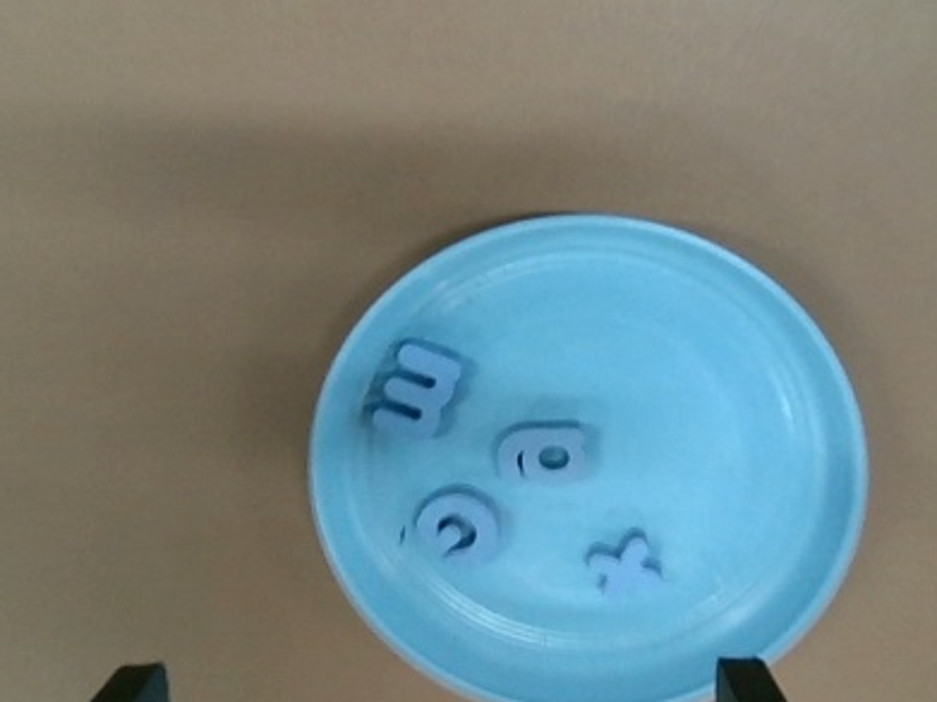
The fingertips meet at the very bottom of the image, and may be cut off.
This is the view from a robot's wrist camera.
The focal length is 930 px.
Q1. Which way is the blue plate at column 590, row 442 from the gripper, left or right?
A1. Looks like right.

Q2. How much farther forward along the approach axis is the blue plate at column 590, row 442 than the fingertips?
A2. About 18.7 centimetres, forward only.

